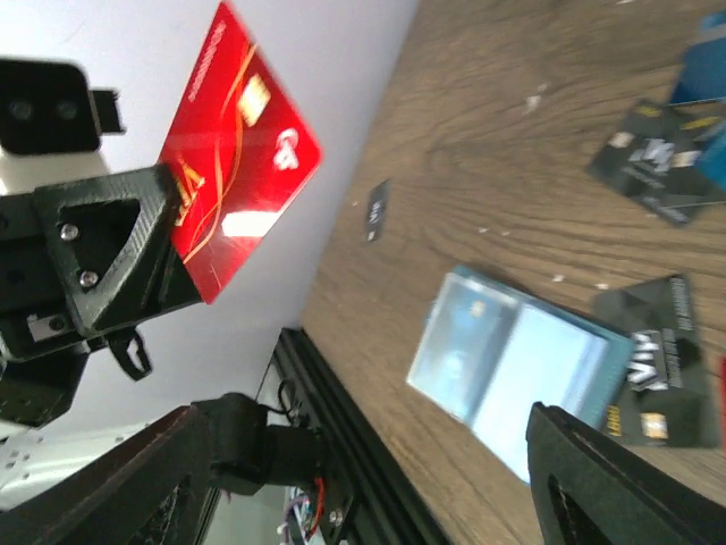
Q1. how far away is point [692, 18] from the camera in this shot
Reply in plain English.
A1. Point [692, 18] is at a depth of 10.3 in.

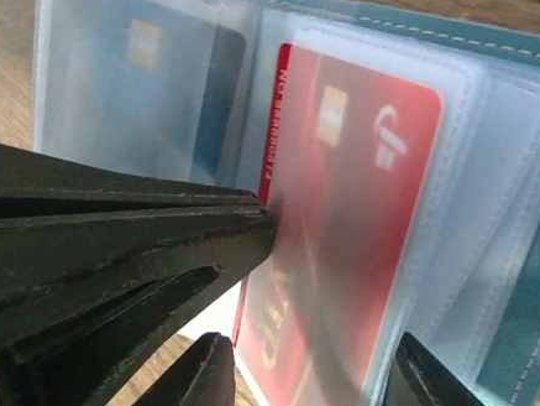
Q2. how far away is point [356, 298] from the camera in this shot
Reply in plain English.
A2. Point [356, 298] is at a depth of 3.5 in.

